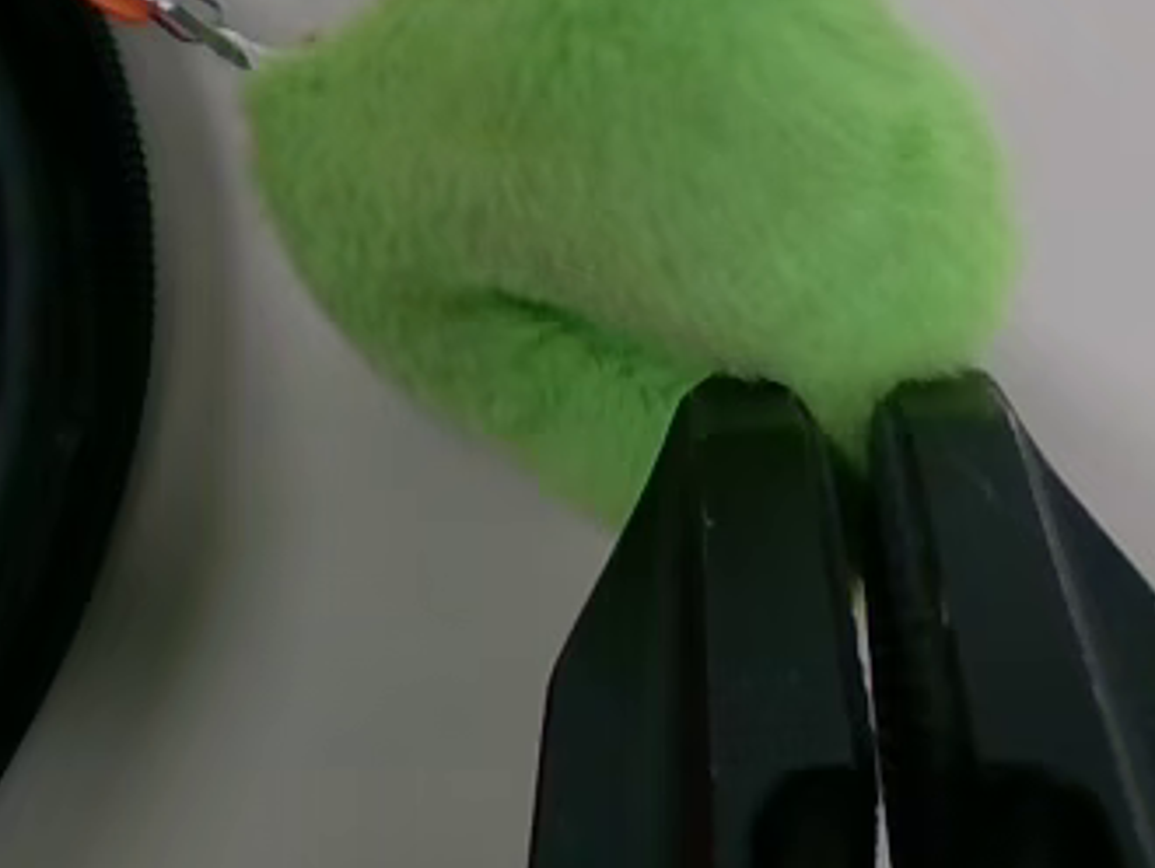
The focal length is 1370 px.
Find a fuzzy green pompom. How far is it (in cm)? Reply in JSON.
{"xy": [631, 145], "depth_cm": 8.7}
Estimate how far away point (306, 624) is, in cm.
12.7
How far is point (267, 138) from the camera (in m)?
0.106
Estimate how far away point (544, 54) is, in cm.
8.9
